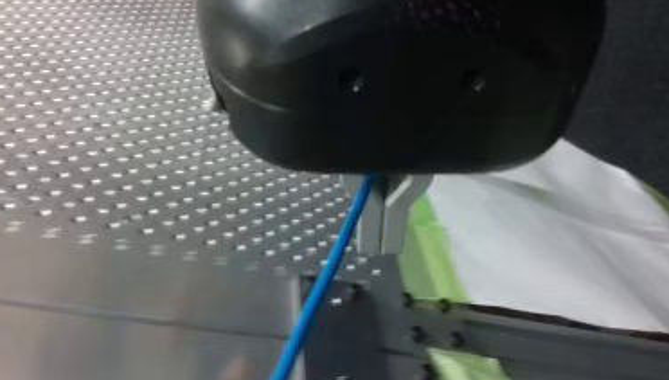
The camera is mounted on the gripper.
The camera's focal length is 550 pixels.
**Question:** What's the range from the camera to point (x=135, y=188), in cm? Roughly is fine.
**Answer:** approx. 38 cm

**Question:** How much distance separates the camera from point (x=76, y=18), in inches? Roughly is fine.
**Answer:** approx. 22 in

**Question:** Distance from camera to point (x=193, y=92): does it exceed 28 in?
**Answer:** nope

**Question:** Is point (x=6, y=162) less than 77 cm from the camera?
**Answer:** yep

